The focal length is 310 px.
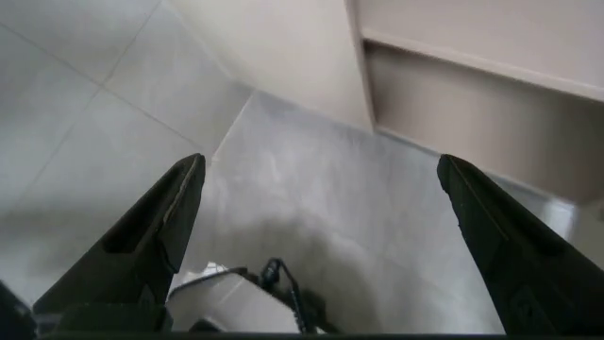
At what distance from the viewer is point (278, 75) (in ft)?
2.15

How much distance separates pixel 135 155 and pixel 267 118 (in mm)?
365

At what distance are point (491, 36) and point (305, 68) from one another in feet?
0.97

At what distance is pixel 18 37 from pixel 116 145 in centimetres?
25.4

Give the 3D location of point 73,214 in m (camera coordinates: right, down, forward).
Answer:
(-0.495, 0.098, 0.660)

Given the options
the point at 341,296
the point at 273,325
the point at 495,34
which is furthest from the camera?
the point at 341,296

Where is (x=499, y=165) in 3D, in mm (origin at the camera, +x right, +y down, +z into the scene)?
(368, -7, 572)

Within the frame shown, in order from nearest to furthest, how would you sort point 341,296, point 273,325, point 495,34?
point 495,34
point 273,325
point 341,296

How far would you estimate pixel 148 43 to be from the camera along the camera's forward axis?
625mm

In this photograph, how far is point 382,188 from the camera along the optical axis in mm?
749

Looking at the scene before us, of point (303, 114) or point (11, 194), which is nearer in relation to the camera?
point (11, 194)

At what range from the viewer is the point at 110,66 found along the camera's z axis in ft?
1.93

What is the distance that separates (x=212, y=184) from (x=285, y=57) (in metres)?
0.49

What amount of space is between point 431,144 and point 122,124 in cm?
65.1

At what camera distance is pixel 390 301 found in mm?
677

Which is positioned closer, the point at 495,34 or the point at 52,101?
the point at 495,34

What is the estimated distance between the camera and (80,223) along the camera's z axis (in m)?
0.68

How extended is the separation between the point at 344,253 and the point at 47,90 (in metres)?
0.67

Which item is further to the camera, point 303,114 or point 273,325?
point 303,114

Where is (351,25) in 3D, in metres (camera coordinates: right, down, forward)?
(0.063, -0.181, 0.389)

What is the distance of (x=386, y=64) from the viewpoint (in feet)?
2.29

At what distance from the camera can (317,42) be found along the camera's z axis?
0.46 metres

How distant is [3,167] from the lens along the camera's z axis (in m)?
0.53
